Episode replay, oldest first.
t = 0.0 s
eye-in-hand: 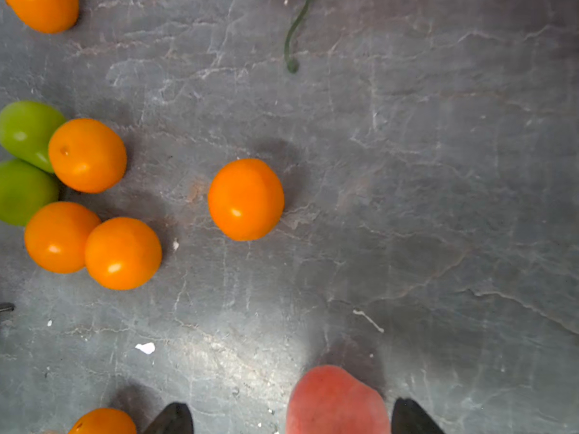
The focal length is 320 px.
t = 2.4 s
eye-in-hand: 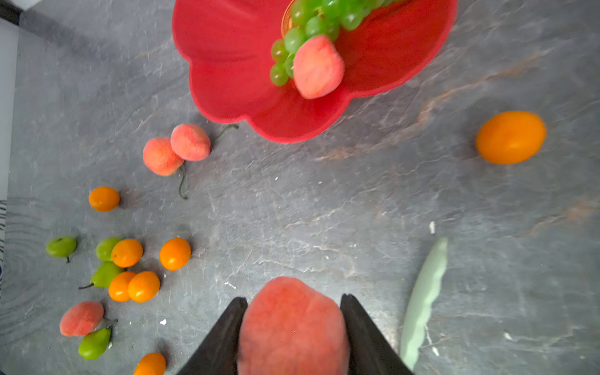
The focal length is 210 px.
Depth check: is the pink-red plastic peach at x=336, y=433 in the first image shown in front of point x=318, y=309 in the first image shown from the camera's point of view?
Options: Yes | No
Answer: Yes
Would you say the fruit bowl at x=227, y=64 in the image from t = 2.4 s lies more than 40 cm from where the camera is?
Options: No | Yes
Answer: No
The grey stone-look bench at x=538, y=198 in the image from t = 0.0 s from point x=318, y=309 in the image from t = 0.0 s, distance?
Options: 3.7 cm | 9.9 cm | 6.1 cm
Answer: 9.9 cm
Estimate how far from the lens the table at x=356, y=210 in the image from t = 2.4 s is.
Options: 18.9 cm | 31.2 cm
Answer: 18.9 cm
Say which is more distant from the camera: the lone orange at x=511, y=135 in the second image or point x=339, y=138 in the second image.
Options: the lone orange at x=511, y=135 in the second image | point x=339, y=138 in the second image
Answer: point x=339, y=138 in the second image
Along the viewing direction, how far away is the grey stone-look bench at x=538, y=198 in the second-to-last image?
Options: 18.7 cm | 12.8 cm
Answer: 12.8 cm
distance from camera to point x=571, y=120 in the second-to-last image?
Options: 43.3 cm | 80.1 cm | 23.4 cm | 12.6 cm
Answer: 12.6 cm
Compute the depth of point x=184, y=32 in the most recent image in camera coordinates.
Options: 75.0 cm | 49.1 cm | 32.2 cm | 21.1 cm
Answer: 21.1 cm
